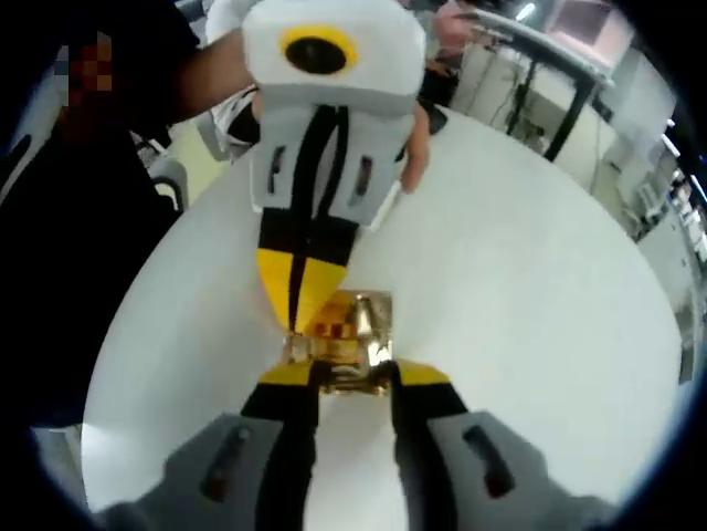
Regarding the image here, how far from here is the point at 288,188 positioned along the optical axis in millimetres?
109

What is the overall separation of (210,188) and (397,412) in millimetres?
235

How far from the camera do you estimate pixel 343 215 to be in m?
0.109

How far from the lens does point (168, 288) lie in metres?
0.144

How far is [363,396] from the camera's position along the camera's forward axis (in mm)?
115

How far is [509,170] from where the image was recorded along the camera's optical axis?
0.198m

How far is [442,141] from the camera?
0.706 feet

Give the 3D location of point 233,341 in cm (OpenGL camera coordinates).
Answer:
(-7.6, -5.1, -12.9)

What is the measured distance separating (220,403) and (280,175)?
14.2cm

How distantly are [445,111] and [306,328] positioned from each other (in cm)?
31.5

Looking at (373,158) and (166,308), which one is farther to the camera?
(166,308)

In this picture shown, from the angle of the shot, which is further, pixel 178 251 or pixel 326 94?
pixel 178 251

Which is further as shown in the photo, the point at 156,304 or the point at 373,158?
the point at 156,304

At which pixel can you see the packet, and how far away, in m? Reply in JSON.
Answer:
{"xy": [351, 332], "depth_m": 0.130}

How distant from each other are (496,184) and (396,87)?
171mm

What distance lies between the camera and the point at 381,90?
0.239ft

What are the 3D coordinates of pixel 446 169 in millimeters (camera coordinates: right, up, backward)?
(89, 87, -194)

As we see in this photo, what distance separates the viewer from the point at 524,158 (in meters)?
0.213
